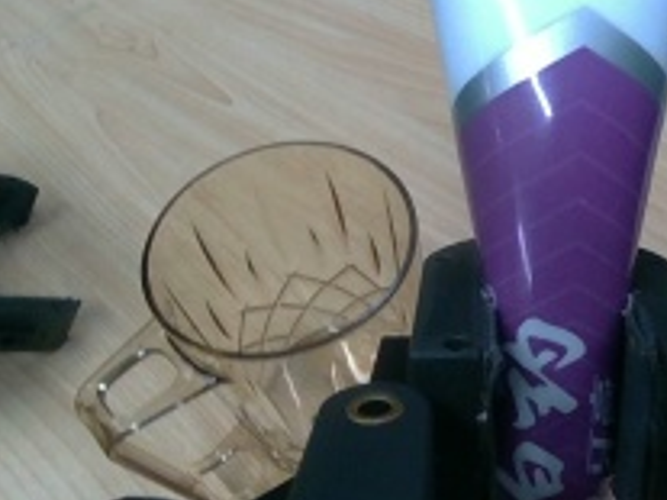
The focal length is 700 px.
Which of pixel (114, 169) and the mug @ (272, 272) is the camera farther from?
pixel (114, 169)

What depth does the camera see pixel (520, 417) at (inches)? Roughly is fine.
approx. 3 in

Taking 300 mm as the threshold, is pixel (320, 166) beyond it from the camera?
nope

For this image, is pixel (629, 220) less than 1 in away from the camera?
nope

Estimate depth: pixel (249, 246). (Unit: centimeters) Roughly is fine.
approx. 25 cm

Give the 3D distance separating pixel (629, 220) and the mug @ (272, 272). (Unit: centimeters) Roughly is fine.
approx. 20 cm

